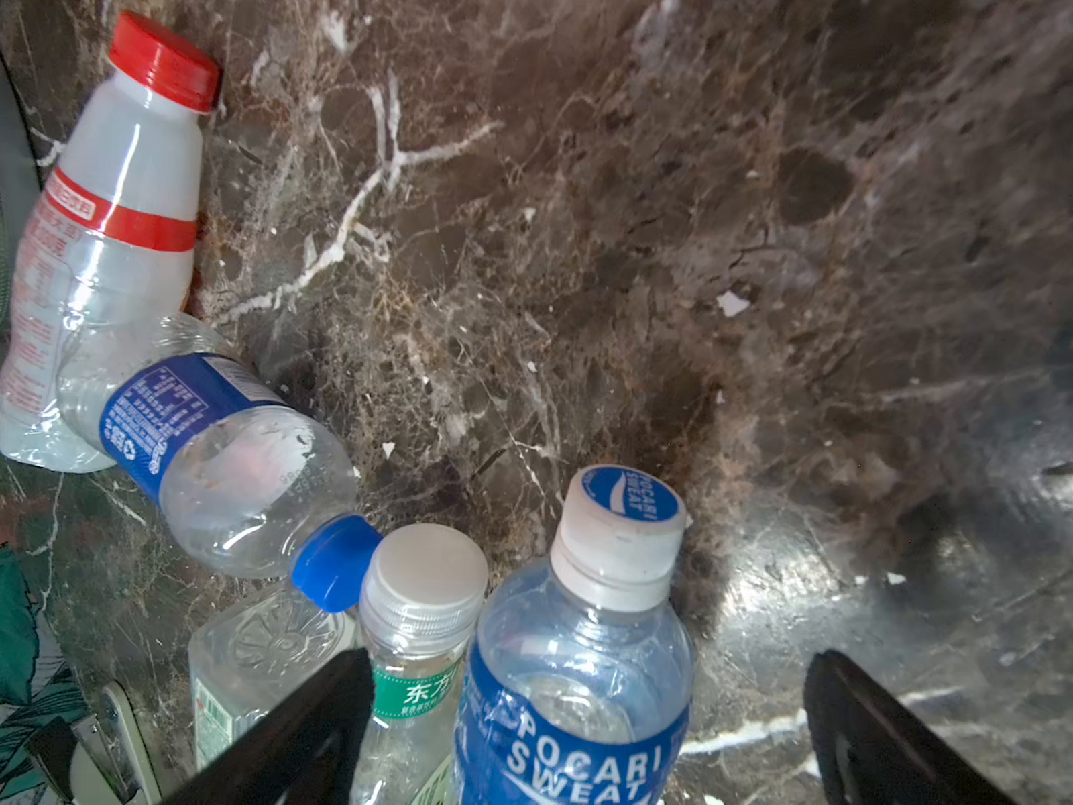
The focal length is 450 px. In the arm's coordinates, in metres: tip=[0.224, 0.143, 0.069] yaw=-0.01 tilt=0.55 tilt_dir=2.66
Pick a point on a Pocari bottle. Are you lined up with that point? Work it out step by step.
Pocari bottle: at (580, 658)
Spot straight below the gripper: (608, 634)
Gap right in the image ≈ -0.005 m
Gap up in the image ≈ -0.005 m
Image right, in the arm's axes = (cos(yaw), sin(yaw)) = (cos(-0.01), sin(-0.01)) = (1.000, -0.010)
Image up, in the arm's axes = (-sin(yaw), cos(yaw)) = (0.010, 1.000)
Move = gap right × image right + gap up × image up = -0.005 × (1.000, -0.010) + (-0.005) × (0.010, 1.000) = (-0.005, -0.005) m
New position = tip + move = (0.224, 0.143) + (-0.005, -0.005) = (0.219, 0.138) m
Length of the move = √((-0.005)² + (-0.005)²) = 0.007 m
Lined up (within 0.02 m)? 0.007 < 0.02, so yes
